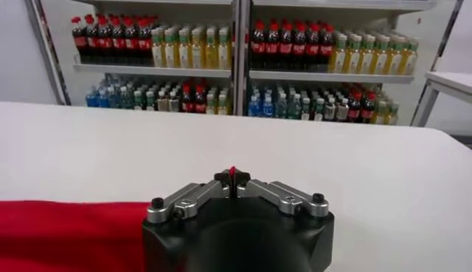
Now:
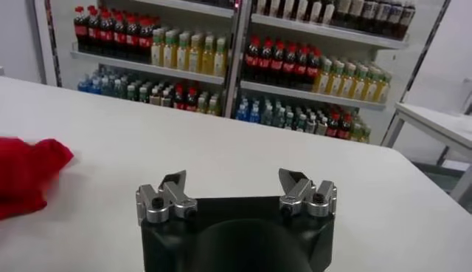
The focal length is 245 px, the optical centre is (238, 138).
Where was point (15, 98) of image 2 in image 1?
[1, 123]
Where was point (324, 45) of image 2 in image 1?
[336, 19]
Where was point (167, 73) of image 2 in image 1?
[171, 73]
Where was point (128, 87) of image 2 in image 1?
[135, 93]
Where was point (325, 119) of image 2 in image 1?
[345, 100]
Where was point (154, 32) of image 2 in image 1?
[153, 32]
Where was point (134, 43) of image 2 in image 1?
[134, 47]
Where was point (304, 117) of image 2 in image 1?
[322, 100]
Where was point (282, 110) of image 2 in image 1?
[297, 96]
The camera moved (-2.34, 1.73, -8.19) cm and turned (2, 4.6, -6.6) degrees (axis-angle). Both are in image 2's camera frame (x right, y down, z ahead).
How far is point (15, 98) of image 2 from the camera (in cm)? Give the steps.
In image 1: (1, 123)
Lens distortion: small
Without the rotation = (1, 123) rotated by (-2, -4.6, 6.6) degrees = (-36, 100)
Shift in x = -36 − 15 = -51 px
Pixels from centre = -36 − 238 = -274 px
Depth = (focal length × move right − pixels from centre × move ahead) ÷ shift = (245 × (-2.34) − (-274) × (-8.19)) ÷ (-51) = (-573.3 − 2244.06) ÷ (-51) = -2817.36 ÷ (-51) = 55.2 cm
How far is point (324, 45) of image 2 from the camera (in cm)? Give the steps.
In image 1: (336, 19)
Lens distortion: small
Without the rotation = (336, 19) rotated by (-2, -4.6, 6.6) degrees = (324, 43)
Shift in y = 43 − 45 = -2 px, too small to triangulate
Depth ≈ 163.8 cm
